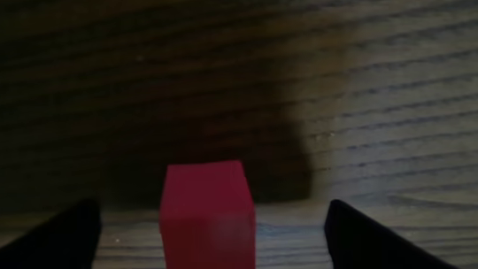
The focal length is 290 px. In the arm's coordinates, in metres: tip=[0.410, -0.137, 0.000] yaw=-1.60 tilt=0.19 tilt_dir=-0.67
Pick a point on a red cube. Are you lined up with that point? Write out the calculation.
Red cube: at (207, 214)
Spot straight below the gripper: (209, 216)
Error right in the picture ≈ -0.001 m
Error up in the picture ≈ 0.015 m
Picture right, in the arm's axes = (cos(yaw), sin(yaw)) = (cos(-1.60), sin(-1.60)) = (-0.029, -1.000)
Picture up, in the arm's axes = (-sin(yaw), cos(yaw)) = (1.000, -0.029)
Move = error right × picture right + error up × picture up = -0.001 × (-0.029, -1.000) + 0.015 × (1.000, -0.029) = (0.015, 0.001) m
Target = tip + move = (0.410, -0.137) + (0.015, 0.001) = (0.425, -0.136) m
Length of the move = √(0.015² + 0.001²) = 0.015 m
Lined up (within 0.02 m)? 0.015 < 0.02, so yes
